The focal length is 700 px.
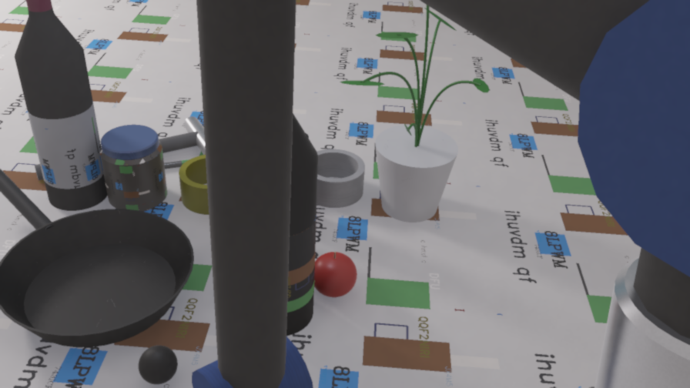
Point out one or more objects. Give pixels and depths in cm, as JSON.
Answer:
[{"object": "ball", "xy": [158, 364], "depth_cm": 75.7}, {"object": "bottle", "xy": [60, 110], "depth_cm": 94.2}, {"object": "jar", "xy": [133, 167], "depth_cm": 98.9}]

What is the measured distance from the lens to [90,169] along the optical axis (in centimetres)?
101.5

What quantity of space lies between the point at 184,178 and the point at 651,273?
2.878 ft

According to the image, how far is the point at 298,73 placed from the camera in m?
1.460

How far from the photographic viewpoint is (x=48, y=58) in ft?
2.963

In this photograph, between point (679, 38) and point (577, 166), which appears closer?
point (679, 38)

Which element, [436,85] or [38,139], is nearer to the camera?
[38,139]

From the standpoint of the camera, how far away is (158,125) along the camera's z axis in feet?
4.114

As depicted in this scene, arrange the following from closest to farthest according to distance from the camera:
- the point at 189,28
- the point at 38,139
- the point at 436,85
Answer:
the point at 38,139 < the point at 436,85 < the point at 189,28

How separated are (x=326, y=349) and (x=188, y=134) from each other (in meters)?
0.516

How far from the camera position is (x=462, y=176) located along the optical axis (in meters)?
1.164

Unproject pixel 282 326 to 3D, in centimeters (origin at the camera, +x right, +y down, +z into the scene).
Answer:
(-5.3, 11.3, 59.1)

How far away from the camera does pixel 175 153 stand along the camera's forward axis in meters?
1.180

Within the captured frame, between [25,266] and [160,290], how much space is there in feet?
0.584

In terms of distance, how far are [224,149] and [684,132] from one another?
33.0cm

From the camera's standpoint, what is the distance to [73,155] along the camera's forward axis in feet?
3.233

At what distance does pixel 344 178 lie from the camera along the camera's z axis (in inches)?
41.51

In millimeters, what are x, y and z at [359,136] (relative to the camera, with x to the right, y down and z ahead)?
(26, -104, 1257)
